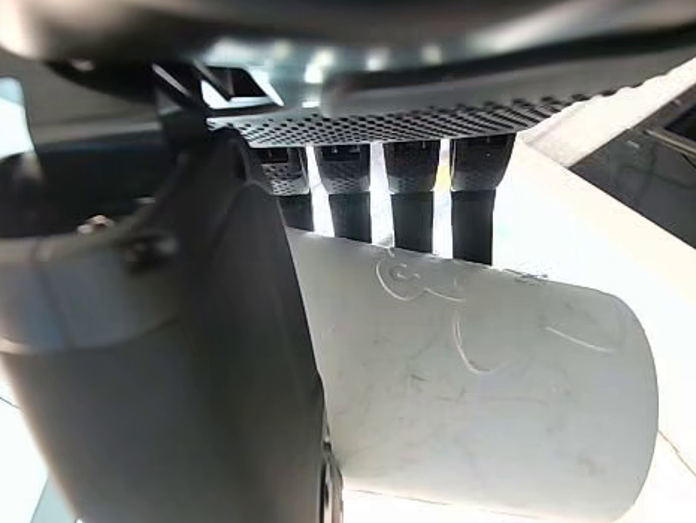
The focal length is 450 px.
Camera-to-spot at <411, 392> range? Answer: Approximately 10.1cm.
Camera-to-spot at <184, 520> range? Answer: Approximately 5.8cm.
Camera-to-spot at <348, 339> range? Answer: Approximately 10.5cm.
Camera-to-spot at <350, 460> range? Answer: Approximately 10.2cm.
